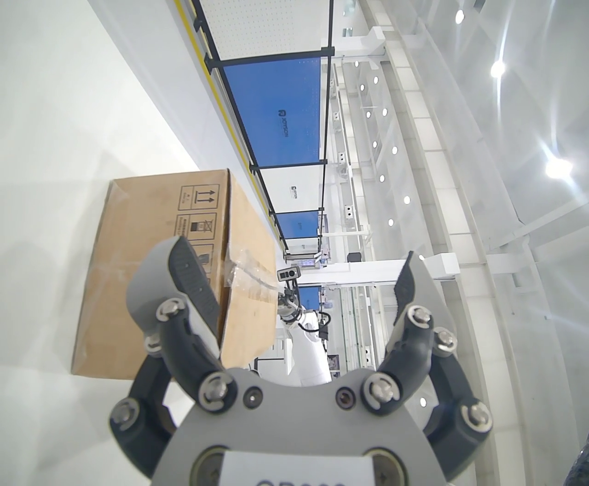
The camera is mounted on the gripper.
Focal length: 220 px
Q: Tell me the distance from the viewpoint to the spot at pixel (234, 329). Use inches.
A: 9.8in
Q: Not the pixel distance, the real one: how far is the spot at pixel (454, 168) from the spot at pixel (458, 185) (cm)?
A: 42.8cm
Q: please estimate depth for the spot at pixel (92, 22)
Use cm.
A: 23.9cm
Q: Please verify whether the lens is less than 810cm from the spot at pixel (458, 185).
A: Yes
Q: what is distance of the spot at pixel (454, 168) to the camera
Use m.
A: 5.136m
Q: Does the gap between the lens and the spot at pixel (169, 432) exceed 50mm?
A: Yes
